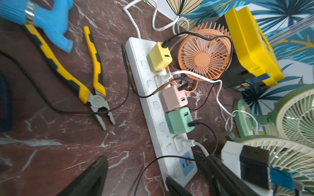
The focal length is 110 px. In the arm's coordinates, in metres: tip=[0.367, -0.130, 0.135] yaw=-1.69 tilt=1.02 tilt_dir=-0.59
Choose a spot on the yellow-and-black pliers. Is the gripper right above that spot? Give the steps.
Yellow-and-black pliers: at (96, 100)
Where the gripper would land: (114, 153)
Error right in the picture: about -0.043 m
Error up in the picture: about 0.074 m
Picture right, in the arm's axes = (cos(yaw), sin(yaw)) = (cos(-1.69), sin(-1.69)) = (-0.119, -0.993)
Picture up, in the arm's axes = (-sin(yaw), cos(yaw)) = (0.993, -0.119)
Move = error right * picture right + error up * picture up = -0.043 * (-0.119, -0.993) + 0.074 * (0.993, -0.119) = (0.079, 0.034) m
New position = tip + move = (0.367, -0.130) + (0.079, 0.034) = (0.446, -0.096) m
Length of the move = sqrt(0.079^2 + 0.034^2) = 0.086 m
Lined up (within 0.02 m)? 0.086 >= 0.02, so no
